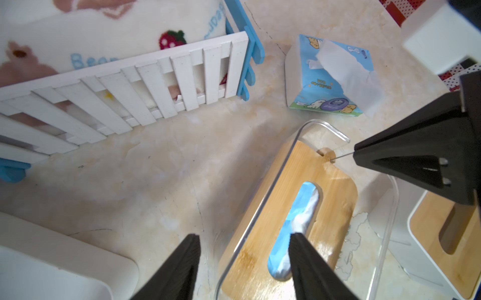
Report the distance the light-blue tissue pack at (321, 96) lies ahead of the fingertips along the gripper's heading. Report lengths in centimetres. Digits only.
19.7

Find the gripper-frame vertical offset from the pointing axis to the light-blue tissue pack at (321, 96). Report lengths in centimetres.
3.9 up

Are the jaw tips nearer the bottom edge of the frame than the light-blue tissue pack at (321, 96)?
yes

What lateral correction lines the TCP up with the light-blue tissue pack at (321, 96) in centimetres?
11.7 to the right

